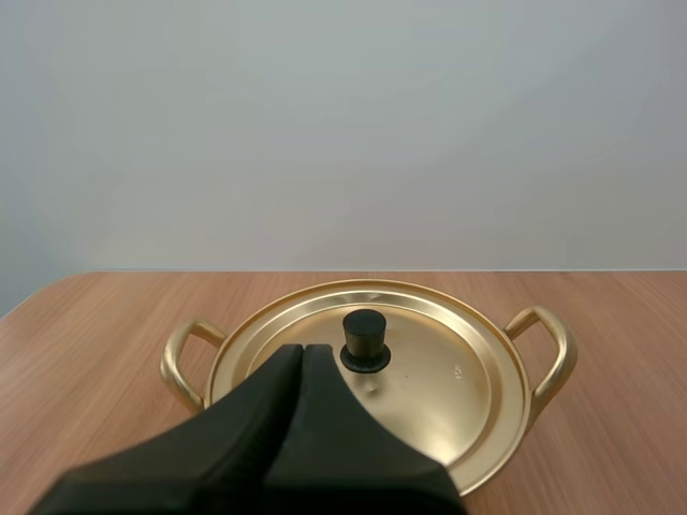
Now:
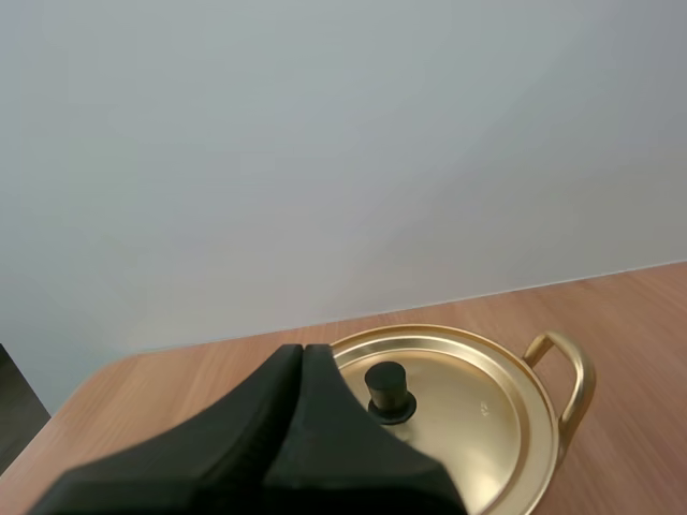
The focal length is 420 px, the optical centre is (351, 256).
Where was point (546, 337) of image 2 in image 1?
[533, 312]
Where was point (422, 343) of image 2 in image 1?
[403, 302]
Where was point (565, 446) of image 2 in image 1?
[532, 420]
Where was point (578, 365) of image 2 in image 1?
[562, 343]
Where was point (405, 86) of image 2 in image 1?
[432, 33]
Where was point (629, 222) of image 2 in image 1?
[623, 222]
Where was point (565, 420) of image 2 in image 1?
[538, 394]
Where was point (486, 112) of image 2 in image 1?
[510, 79]
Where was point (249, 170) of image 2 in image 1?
[251, 93]
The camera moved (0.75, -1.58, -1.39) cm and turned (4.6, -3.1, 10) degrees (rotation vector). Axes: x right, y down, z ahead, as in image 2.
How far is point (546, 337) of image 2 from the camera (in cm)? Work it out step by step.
In image 1: (533, 312)
Lens distortion: small
Without the rotation = (533, 312) rotated by (-4.6, 3.1, -10) degrees = (573, 313)
Parallax in x = 573 − 546 = 27 px
Pixels from centre = 573 − 351 = 222 px
Depth = (focal length × move right − pixels from centre × move ahead) / parallax = (420 × 0.75 − 222 × (-1.39)) / 27 = (315 − (-308.58)) / 27 = 623.58 / 27 = 23.1 cm
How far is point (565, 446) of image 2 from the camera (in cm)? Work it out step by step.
In image 1: (532, 420)
Lens distortion: small
Without the rotation = (532, 420) rotated by (-4.6, 3.1, -10) degrees = (597, 427)
Parallax in x = 597 − 565 = 32 px
Pixels from centre = 597 − 351 = 246 px
Depth = (focal length × move right − pixels from centre × move ahead) / parallax = (420 × 0.75 − 246 × (-1.39)) / 32 = (315 − (-341.94)) / 32 = 656.94 / 32 = 20.5 cm
